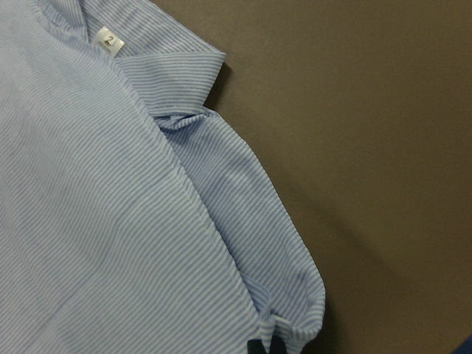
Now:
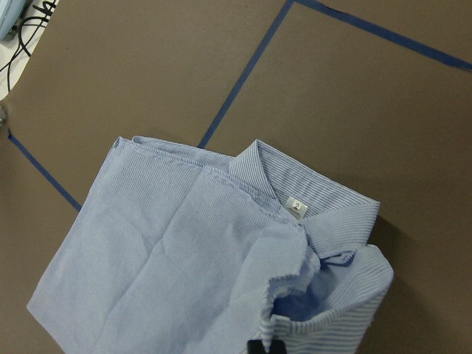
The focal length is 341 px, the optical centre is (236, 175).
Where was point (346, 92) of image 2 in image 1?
out of view
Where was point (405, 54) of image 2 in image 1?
out of view
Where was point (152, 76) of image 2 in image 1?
out of view
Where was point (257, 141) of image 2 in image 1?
out of view
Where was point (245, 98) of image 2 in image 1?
out of view
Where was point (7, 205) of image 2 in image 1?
out of view
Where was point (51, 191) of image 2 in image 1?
out of view
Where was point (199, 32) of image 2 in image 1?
out of view
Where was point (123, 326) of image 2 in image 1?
out of view
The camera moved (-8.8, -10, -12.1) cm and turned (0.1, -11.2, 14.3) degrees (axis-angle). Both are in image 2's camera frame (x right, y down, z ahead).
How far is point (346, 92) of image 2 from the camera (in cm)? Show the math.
Same point in image 1: out of view, so can't triangulate
Depth by eye ≈ 37.1 cm
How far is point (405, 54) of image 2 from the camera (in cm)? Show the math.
Same point in image 1: out of view, so can't triangulate
Depth by eye ≈ 35.2 cm
